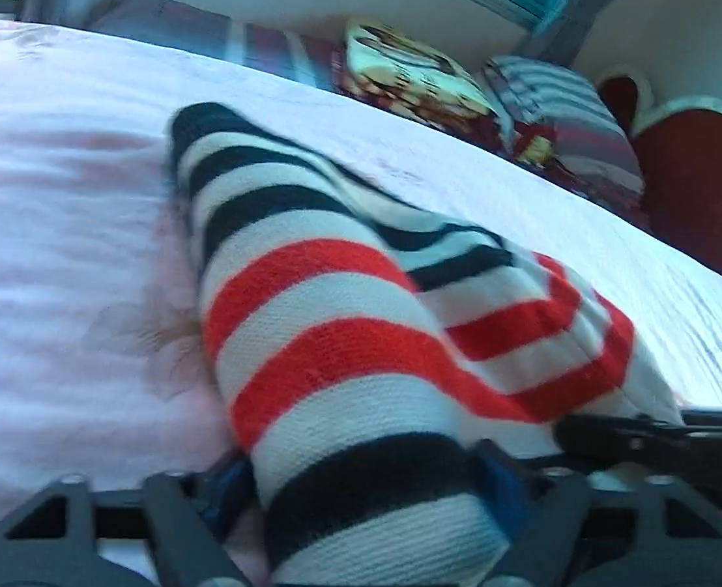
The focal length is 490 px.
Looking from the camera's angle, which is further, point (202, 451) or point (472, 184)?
point (472, 184)

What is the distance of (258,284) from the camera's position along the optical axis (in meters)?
0.153

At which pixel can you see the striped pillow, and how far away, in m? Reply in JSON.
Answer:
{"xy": [567, 109], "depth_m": 1.401}

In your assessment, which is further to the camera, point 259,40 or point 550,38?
point 550,38

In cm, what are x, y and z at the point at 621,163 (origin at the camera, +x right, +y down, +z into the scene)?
(84.9, -44.4, 138.4)

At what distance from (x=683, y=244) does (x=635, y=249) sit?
4.090 feet

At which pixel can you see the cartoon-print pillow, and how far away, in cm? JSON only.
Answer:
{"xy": [418, 70], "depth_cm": 126.1}

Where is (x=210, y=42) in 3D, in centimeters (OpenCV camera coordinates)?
(-43.0, -73.3, 121.4)

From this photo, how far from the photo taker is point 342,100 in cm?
43.7

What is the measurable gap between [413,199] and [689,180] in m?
1.636

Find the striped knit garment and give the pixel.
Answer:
(326, 311)

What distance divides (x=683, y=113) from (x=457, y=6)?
0.959 m

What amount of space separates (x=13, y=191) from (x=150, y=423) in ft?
0.460

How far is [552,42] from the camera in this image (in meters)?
1.712

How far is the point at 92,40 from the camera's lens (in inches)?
13.67

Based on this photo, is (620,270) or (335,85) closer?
(620,270)

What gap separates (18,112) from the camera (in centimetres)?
23.0

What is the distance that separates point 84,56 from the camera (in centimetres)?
31.8

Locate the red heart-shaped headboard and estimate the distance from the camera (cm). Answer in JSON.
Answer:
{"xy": [698, 174], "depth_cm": 140.5}

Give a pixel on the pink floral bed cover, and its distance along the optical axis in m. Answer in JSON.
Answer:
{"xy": [0, 258], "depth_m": 0.158}

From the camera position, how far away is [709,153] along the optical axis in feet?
4.454

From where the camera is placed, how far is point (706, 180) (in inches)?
53.93
